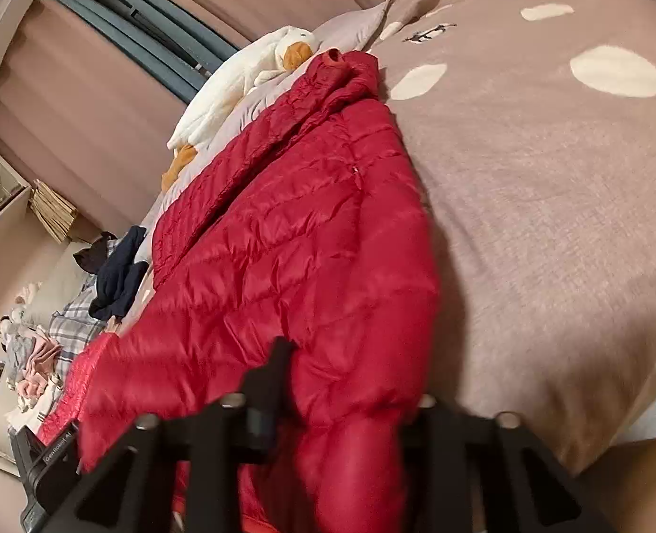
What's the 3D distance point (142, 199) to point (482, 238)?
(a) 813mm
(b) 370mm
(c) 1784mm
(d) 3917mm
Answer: c
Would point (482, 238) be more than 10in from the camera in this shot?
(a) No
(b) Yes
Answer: a
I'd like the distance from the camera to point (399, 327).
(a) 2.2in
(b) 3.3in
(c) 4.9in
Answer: b
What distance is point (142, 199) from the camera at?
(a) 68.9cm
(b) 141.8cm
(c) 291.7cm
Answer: b
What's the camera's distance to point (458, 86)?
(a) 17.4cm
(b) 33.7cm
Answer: a
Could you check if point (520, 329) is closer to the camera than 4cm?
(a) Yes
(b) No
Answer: b
